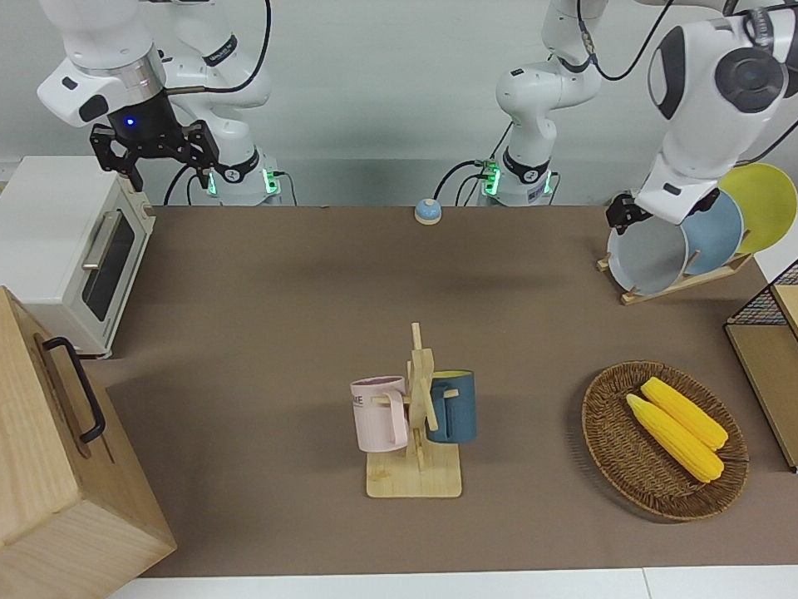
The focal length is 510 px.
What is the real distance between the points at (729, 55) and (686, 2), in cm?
25.8
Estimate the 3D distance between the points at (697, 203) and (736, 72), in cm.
30.4
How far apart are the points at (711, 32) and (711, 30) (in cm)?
0.3
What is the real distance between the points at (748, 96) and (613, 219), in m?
0.29
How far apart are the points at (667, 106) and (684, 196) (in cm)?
11.5
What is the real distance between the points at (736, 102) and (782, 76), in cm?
5.3
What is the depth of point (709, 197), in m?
0.76
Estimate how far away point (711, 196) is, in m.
0.76
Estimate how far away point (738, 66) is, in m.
0.53
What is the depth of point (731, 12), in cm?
68.1
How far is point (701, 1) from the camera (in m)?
0.71
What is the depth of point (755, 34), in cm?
57.9
